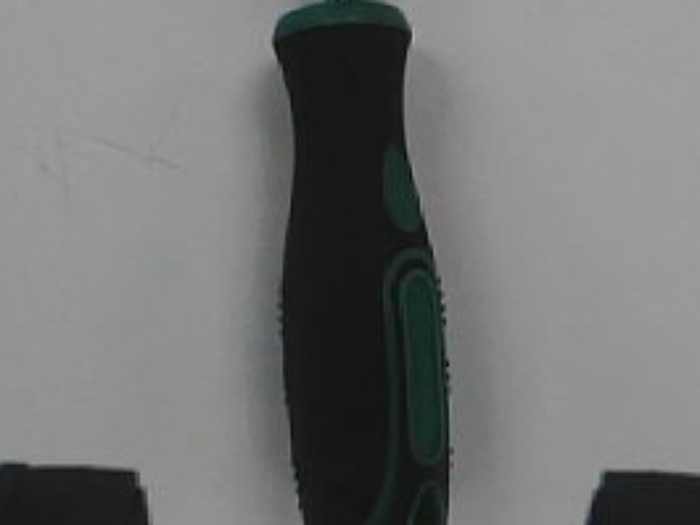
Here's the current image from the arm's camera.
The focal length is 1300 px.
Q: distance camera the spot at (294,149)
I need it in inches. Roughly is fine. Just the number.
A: 10
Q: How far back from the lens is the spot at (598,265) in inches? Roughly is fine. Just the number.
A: 10
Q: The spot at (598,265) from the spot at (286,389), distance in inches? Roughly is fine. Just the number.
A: 3
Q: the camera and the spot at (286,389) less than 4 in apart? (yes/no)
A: No
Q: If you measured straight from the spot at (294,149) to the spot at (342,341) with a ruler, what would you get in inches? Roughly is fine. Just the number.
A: 2
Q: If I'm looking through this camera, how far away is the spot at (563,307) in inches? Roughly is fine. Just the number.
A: 10
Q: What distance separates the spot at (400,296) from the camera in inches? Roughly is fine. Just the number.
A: 9
